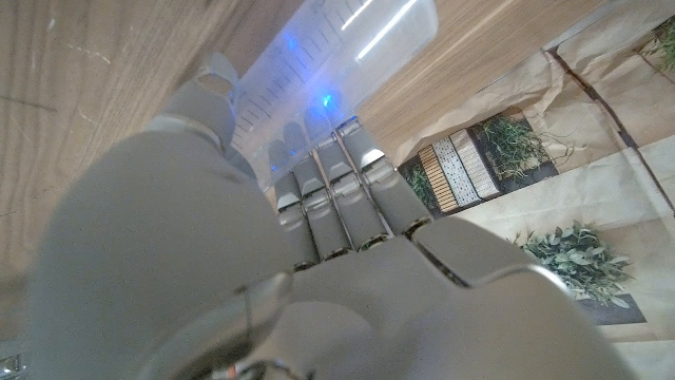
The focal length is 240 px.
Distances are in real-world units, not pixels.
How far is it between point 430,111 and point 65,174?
1.549ft

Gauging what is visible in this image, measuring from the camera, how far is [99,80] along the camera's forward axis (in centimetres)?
16.5

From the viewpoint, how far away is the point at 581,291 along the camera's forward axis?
0.32 metres

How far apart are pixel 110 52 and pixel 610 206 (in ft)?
1.77

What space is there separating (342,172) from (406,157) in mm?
388

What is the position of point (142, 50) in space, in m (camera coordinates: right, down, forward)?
(-0.128, -0.090, 0.159)

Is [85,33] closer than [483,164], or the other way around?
[85,33]

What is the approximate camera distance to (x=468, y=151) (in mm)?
406

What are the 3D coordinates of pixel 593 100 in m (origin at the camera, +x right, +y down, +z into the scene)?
(0.357, -0.119, 0.323)

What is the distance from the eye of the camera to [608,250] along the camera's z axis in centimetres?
30.7

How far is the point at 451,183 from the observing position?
414 mm

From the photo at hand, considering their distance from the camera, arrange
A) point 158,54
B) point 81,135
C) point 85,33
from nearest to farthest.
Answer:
point 85,33
point 158,54
point 81,135

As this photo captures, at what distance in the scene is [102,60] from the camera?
15.6cm

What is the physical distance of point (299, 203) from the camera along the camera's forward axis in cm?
12.2

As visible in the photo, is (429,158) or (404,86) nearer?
(404,86)

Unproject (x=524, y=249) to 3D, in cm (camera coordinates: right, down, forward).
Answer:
(29.1, 7.5, 35.7)

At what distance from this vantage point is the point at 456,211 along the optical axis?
40.5cm

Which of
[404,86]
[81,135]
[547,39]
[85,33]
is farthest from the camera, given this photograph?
[547,39]

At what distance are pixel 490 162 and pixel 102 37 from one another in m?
0.47

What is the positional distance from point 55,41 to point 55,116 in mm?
62

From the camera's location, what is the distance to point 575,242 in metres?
0.33

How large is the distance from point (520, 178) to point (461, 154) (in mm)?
91

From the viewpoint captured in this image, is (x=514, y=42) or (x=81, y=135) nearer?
(x=81, y=135)
